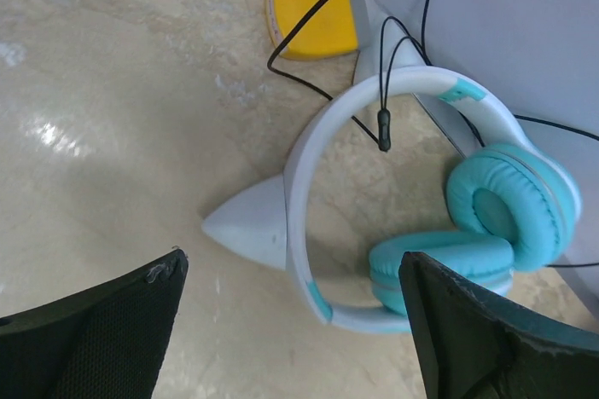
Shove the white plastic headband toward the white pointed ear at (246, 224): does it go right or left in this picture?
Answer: left
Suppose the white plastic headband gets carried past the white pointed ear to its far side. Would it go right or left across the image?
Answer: left
